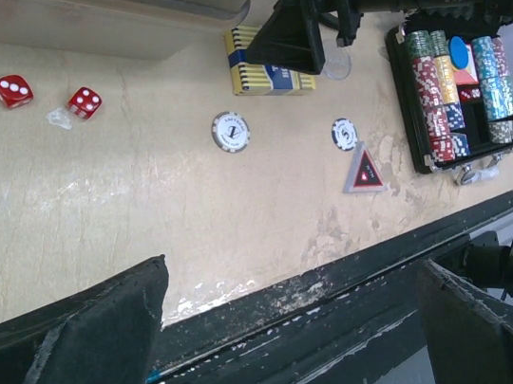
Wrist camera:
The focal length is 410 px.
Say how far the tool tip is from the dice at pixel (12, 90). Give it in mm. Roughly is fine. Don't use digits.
Two hundred fifty-one millimetres.
